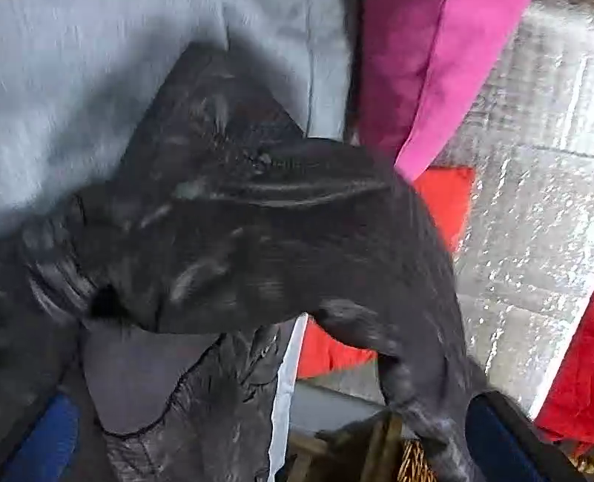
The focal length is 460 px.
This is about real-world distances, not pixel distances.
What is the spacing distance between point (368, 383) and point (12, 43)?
1040 millimetres

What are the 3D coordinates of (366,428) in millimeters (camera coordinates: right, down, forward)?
(192, 502, 1142)

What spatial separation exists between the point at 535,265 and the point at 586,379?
34.1 centimetres

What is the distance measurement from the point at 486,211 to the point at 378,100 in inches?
19.31

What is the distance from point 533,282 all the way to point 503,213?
0.163 m

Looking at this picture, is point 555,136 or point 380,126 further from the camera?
point 555,136

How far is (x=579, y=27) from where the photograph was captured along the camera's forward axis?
1.864 feet

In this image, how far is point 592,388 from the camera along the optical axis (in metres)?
0.847

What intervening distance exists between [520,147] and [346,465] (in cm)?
93.0

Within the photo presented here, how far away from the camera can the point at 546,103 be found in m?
0.651

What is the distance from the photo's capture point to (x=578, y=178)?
27.01 inches

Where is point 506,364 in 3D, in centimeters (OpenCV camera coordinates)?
(47.2, 27.1, 91.6)

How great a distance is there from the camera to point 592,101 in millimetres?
618

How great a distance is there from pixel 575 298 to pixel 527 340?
0.144 m

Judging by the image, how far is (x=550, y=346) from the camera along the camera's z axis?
0.858 metres

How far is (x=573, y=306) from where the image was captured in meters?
0.799

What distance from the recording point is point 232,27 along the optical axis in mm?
253

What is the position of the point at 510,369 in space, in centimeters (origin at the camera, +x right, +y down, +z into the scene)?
(48.6, 28.5, 91.8)

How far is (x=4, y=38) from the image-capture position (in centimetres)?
13.9
